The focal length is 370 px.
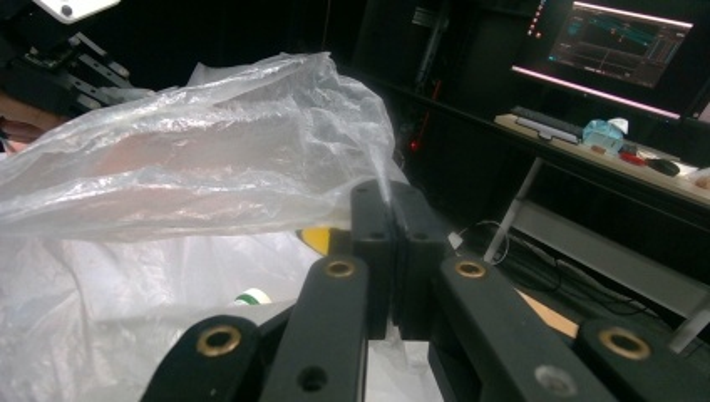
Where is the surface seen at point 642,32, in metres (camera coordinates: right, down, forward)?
(0.990, -0.579, 1.244)

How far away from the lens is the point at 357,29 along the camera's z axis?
1.469m

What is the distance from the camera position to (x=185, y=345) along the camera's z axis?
0.055 meters

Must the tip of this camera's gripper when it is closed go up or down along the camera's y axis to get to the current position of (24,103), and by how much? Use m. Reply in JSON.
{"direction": "up", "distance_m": 0.074}

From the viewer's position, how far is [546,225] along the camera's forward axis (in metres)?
1.586

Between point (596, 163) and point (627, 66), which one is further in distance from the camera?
point (627, 66)

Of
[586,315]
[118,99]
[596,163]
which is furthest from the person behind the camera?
[586,315]

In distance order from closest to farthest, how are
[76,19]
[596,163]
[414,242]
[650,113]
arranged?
1. [414,242]
2. [76,19]
3. [596,163]
4. [650,113]

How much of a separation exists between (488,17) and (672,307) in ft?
4.879

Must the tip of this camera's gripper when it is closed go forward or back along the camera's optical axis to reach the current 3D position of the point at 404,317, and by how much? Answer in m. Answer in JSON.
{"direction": "back", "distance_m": 0.031}

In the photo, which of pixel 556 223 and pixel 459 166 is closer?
pixel 556 223

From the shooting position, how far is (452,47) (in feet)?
6.448

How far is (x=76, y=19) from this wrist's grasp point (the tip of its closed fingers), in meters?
0.286

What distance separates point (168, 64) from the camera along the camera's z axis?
1337mm

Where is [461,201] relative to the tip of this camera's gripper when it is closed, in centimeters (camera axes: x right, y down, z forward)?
(55.6, -0.1, 181.2)

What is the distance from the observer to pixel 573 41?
1360mm

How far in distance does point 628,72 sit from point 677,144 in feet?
1.008

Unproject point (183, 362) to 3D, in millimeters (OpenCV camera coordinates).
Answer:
(-25, 24, 53)

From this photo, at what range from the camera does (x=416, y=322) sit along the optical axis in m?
0.082

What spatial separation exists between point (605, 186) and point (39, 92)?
45.71 inches

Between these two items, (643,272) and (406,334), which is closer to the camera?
(406,334)

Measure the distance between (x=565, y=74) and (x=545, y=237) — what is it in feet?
2.232

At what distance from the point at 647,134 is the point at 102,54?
1657 millimetres

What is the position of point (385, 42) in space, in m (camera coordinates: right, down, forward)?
(0.144, -0.722, 1.658)

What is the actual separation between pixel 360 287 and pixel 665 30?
165.0 cm

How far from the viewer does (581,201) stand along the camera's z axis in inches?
58.36

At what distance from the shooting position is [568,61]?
1.382 metres
